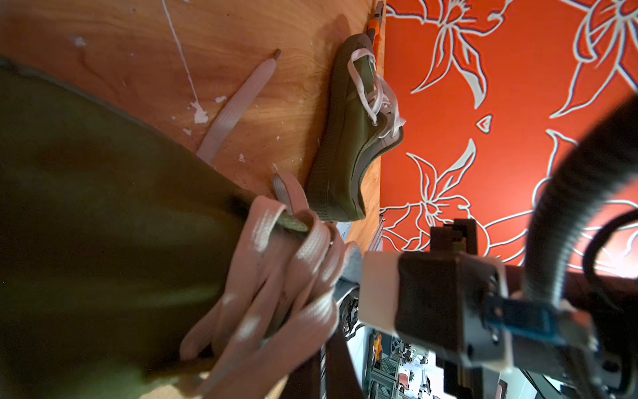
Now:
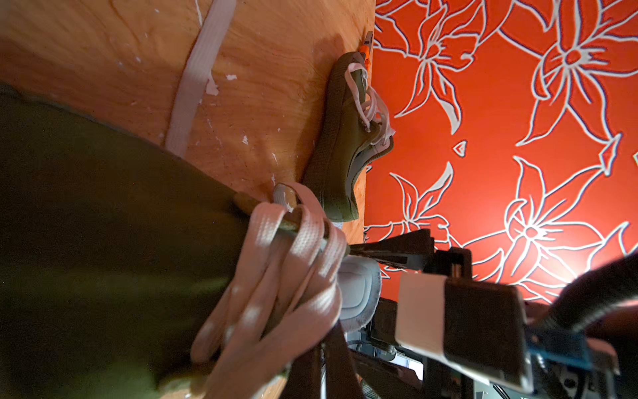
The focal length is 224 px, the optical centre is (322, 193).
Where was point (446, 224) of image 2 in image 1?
[466, 205]
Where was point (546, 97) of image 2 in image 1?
[592, 58]
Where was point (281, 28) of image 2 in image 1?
[273, 29]
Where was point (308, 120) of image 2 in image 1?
[311, 118]
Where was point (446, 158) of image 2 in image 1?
[469, 135]
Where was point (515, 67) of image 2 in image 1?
[554, 24]
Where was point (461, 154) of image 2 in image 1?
[485, 130]
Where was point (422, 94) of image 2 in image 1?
[442, 66]
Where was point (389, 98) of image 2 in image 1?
[405, 72]
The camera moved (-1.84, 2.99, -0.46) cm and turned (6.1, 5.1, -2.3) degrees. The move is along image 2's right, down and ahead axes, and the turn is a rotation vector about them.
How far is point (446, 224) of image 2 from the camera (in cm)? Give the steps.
Same point in image 1: (466, 205)
Lens distortion: small
Without the rotation = (466, 205) rotated by (-6.1, -5.1, 2.3) degrees = (440, 233)
Parallax in y = 233 - 224 = 9 px, too small to triangulate
Depth by eye: about 69.1 cm
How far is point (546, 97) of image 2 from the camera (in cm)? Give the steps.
Same point in image 1: (592, 58)
Lens distortion: small, but non-square pixels can throw off triangulation
Depth by eye: about 54.9 cm
